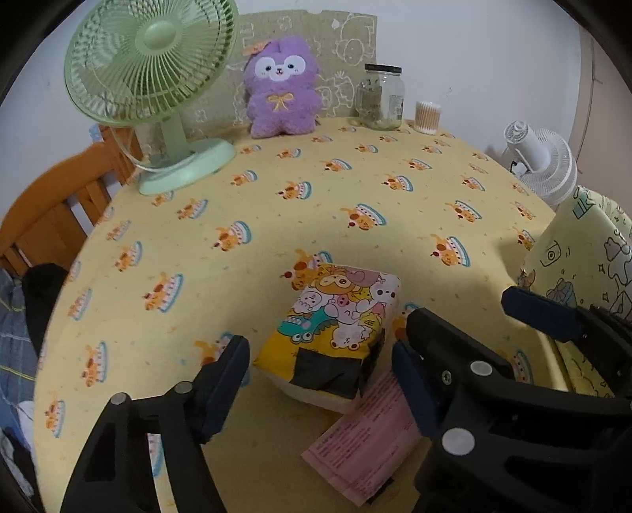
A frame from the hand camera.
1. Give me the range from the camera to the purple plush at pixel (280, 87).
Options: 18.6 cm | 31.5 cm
31.5 cm
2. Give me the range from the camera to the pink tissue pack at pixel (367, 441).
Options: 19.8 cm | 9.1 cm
9.1 cm
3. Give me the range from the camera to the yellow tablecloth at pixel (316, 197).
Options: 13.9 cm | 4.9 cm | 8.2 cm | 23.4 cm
23.4 cm
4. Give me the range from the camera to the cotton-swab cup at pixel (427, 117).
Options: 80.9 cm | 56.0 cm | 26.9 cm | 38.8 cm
38.8 cm
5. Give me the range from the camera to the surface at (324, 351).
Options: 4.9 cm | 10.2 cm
10.2 cm
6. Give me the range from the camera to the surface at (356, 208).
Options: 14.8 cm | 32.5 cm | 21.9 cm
21.9 cm
